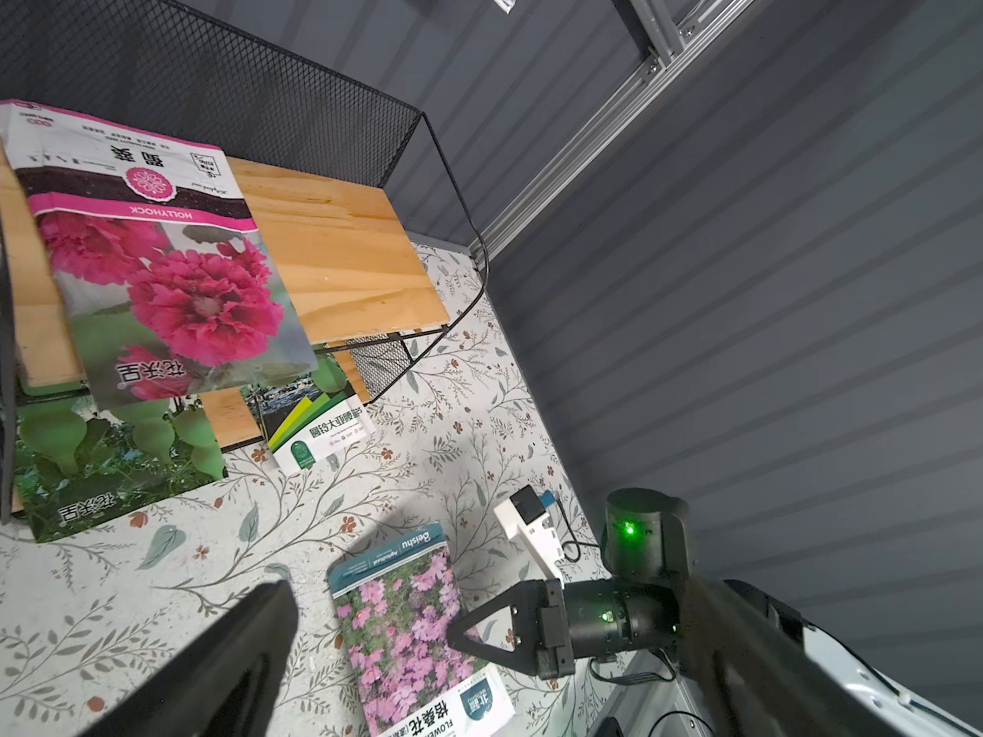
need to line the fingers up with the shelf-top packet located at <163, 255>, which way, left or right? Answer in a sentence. To bring the tool in line with the shelf-top packet located at <163, 255>, nudge it left.
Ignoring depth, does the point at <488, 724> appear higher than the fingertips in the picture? No.
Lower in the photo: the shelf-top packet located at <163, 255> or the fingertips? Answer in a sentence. In the photo, the fingertips appear lower than the shelf-top packet located at <163, 255>.
